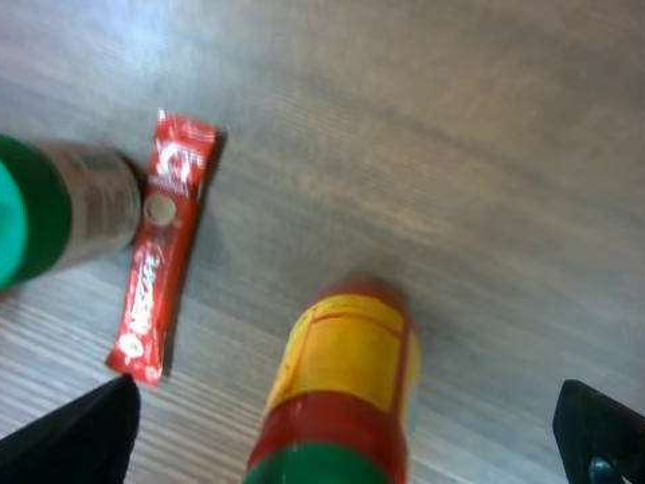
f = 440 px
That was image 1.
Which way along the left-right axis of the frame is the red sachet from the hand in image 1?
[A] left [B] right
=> A
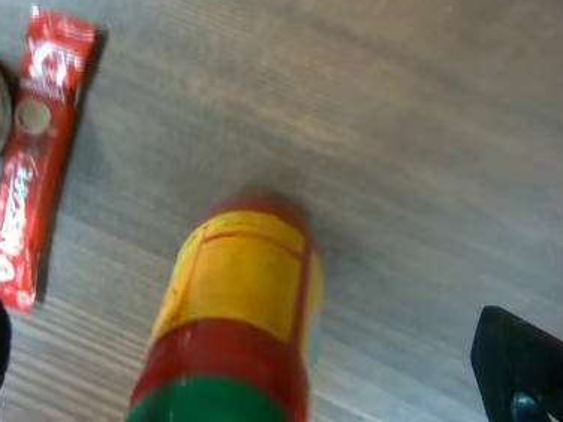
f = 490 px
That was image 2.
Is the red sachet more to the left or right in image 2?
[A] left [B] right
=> A
